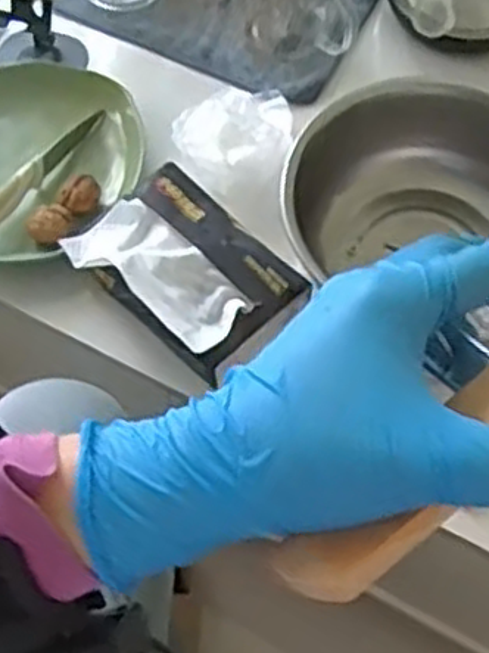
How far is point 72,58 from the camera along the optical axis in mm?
862

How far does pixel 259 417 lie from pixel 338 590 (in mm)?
59

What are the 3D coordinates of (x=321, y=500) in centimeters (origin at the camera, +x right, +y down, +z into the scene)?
(2.3, 5.1, 27.5)

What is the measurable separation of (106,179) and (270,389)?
0.516 metres

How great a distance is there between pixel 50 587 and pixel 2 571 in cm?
2.0

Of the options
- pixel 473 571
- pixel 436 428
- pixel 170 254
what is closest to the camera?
pixel 436 428

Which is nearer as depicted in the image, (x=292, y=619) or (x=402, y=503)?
(x=402, y=503)

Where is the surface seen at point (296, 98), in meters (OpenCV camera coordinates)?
(0.046, -0.202, 0.816)

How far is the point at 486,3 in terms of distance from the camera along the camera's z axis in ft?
2.763

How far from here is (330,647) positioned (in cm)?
100.0

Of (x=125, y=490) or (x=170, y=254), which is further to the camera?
(x=170, y=254)

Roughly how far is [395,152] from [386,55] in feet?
0.688

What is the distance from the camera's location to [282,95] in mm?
813

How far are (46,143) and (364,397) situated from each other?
0.589 m

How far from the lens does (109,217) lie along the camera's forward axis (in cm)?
69.4

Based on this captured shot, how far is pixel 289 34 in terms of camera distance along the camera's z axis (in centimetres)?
85.6

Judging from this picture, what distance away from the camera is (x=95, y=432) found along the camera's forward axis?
0.954 ft

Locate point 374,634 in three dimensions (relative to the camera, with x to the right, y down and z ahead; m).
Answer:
(0.138, 0.325, 0.993)

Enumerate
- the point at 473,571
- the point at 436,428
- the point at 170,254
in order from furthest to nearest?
the point at 473,571, the point at 170,254, the point at 436,428

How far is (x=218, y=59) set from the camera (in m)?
0.846

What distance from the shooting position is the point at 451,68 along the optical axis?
34.46 inches

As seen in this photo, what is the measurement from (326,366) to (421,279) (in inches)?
1.61
